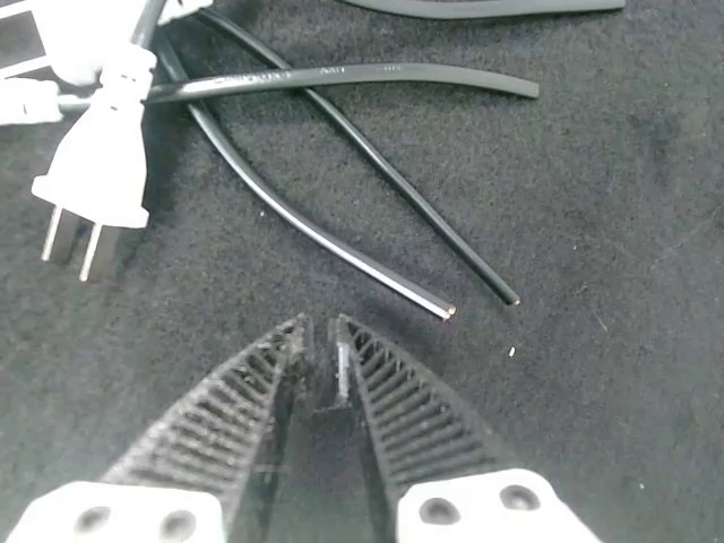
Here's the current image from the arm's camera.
Let me know the depth of the spot at pixel (x=376, y=231).
A: 9.7 centimetres B: 14.0 centimetres
B
If I drew a straight line from the spot at pixel (x=376, y=231) to the spot at pixel (x=26, y=97), how long would it be?
A: 4.1 centimetres B: 6.0 centimetres C: 2.8 centimetres D: 8.8 centimetres
D
How far is the spot at pixel (x=622, y=516) from where the picture was taken?
A: 28.5 centimetres B: 14.8 centimetres
B
Of the two, the spot at pixel (x=714, y=266) and the spot at pixel (x=365, y=141), which one is farther back?
A: the spot at pixel (x=365, y=141) B: the spot at pixel (x=714, y=266)
B
Report the depth value at the spot at pixel (x=26, y=97).
A: 18.5 centimetres B: 11.7 centimetres C: 46.4 centimetres D: 29.3 centimetres
B
Depth reading at the spot at pixel (x=427, y=268)?
A: 29.9 centimetres B: 20.6 centimetres C: 14.1 centimetres
C
What's the distance from my viewpoint to the spot at pixel (x=576, y=182)?
A: 15.2 centimetres B: 8.8 centimetres
A
